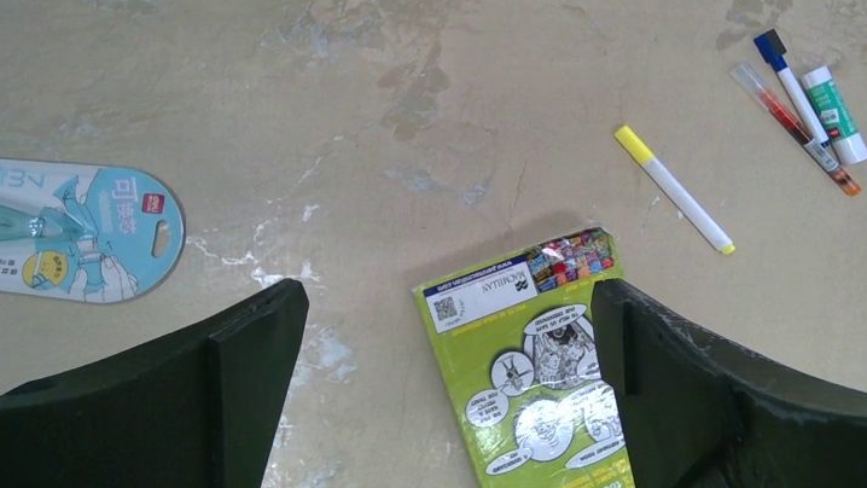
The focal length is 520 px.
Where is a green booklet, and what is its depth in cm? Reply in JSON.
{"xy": [536, 367], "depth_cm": 32.1}
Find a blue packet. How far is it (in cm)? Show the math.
Location: (67, 228)
Edge pixels: (67, 298), (76, 164)
Apparent span = √((76 − 67)² + (298 − 164)²) = 134 px
Physical span ≈ 7.9 cm
Distance = focal length × physical span / apparent span = 520 × 7.9 / 134 = 30.7 cm
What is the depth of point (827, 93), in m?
0.407
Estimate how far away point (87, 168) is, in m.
0.308
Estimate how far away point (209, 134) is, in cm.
32.7
